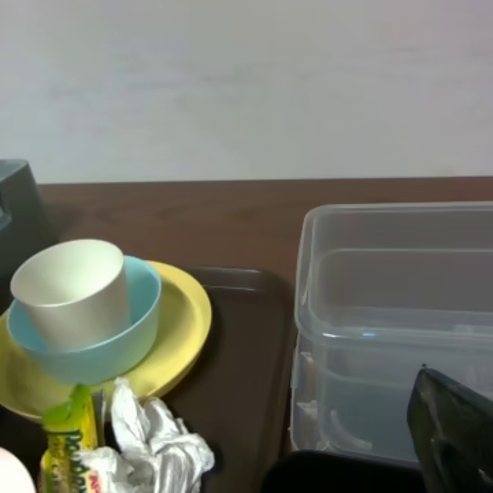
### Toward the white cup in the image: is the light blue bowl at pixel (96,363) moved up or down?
Up

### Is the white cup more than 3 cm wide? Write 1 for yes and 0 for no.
1

